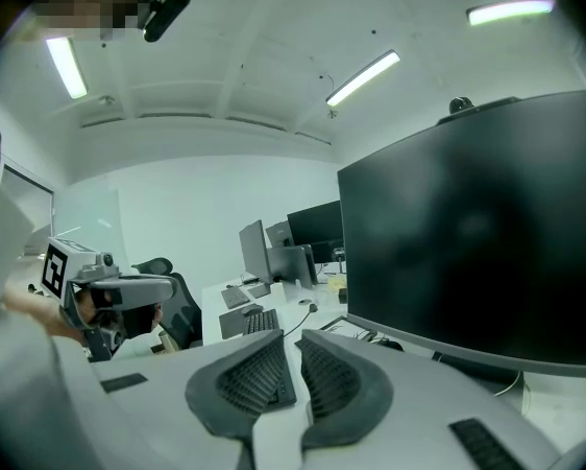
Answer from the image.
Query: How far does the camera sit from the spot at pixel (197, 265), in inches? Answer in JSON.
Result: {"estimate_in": 68.6}
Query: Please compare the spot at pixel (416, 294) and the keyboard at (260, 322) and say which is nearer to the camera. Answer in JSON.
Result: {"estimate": "spot at pixel (416, 294)"}
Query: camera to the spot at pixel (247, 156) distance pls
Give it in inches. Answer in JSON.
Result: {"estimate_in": 94.2}
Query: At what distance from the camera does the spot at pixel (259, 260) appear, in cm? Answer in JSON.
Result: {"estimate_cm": 85.0}
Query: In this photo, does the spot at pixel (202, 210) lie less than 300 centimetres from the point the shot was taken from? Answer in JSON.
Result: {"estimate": true}
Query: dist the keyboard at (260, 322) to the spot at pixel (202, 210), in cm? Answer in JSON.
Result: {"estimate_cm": 183.4}
